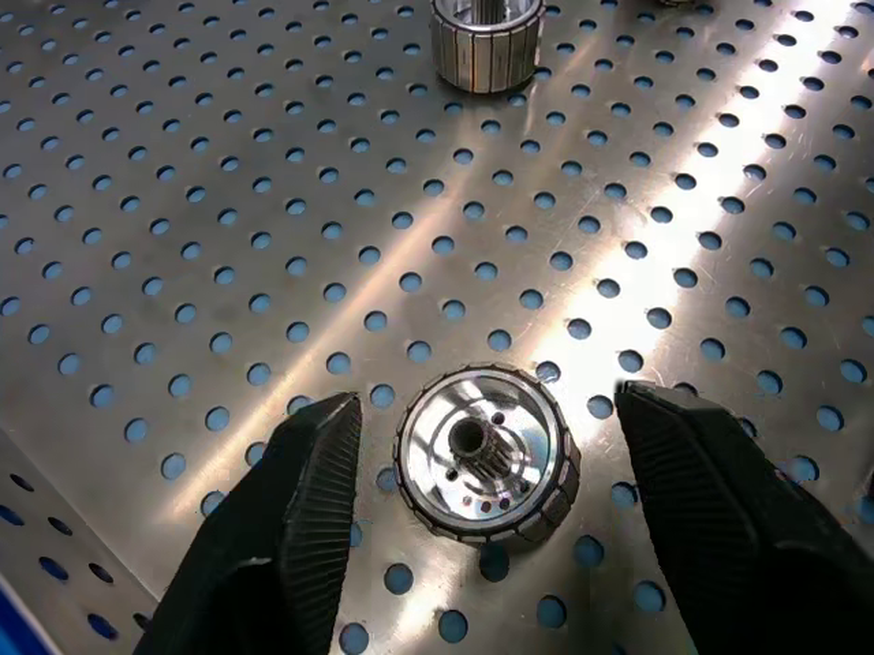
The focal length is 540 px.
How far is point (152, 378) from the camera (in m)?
0.163
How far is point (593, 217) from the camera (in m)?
0.172
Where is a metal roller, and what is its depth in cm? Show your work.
Pixel: (484, 40)
Edges: (433, 46), (537, 46)
Apparent span = 537 − 433 = 104 px
Physical span ≈ 3.6 cm
Distance = focal length × physical span / apparent span = 540 × 3.6 / 104 = 18.7 cm
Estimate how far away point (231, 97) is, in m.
0.211
